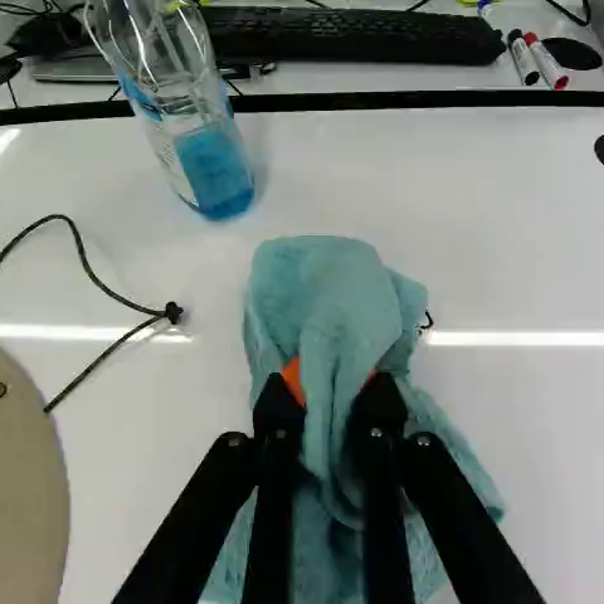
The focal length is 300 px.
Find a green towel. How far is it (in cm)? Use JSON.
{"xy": [327, 305], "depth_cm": 13.7}
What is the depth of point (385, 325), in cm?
13.8
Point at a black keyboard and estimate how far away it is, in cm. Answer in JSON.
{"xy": [252, 32], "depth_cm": 37.6}
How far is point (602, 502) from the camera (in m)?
0.175
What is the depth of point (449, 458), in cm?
11.6
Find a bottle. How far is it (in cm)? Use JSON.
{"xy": [154, 43], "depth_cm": 17.6}
